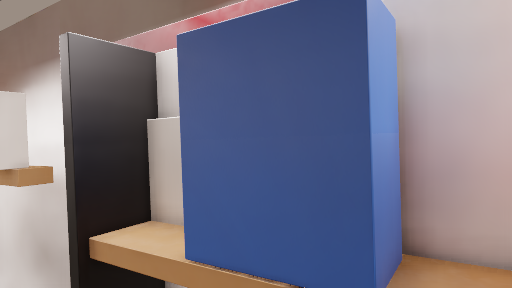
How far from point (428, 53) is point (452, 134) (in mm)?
105

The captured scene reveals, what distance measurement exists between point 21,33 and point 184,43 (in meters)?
1.808

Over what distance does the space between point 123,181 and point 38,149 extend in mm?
1377

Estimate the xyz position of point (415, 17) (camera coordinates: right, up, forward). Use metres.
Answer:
(0.202, 0.161, 0.422)

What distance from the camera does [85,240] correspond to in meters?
0.561

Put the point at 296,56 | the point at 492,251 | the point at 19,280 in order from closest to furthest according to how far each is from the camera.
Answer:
1. the point at 296,56
2. the point at 492,251
3. the point at 19,280

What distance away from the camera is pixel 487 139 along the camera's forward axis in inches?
15.16

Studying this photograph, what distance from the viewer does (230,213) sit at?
40.1cm

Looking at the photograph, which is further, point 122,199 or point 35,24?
point 35,24

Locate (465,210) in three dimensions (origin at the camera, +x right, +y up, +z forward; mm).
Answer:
(252, -80, 400)

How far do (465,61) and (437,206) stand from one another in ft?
0.586

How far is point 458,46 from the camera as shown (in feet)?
1.305

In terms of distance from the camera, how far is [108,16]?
1329 mm

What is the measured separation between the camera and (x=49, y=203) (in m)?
1.653

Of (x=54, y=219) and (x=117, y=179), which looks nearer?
(x=117, y=179)

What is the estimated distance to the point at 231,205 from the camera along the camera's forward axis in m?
0.400

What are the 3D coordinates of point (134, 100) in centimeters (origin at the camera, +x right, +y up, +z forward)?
(-23.6, 8.5, 64.7)

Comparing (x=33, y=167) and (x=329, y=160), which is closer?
(x=329, y=160)

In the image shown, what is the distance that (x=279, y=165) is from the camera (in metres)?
0.361

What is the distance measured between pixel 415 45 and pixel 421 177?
0.552 feet

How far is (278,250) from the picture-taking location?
1.199ft

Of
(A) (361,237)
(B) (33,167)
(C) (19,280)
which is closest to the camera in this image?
(A) (361,237)

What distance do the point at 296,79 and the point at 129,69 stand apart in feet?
1.364
